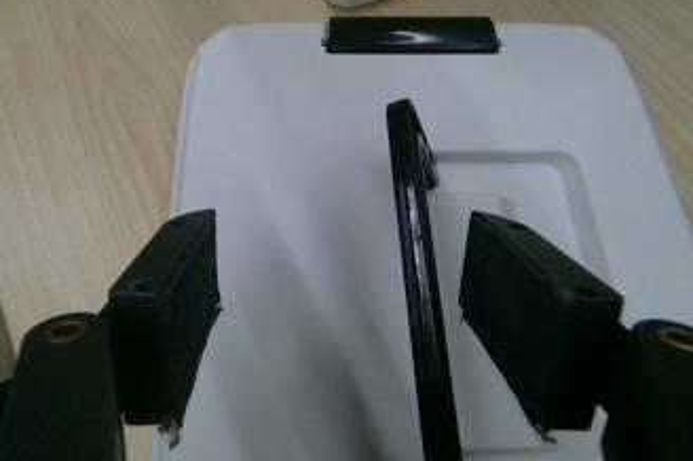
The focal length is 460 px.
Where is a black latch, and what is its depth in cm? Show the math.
Location: (410, 37)
Opposite edges: (326, 34), (495, 34)
Size in the image = 495 − 326 = 169 px
Actual size ≈ 6.9 cm
Distance = focal length × actual size ÷ size in the image = 460 × 6.9 ÷ 169 = 18.8 cm
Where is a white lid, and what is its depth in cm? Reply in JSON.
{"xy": [271, 144], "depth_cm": 16.8}
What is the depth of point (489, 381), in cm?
14.4
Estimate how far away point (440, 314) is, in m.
0.10
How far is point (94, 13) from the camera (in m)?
0.22
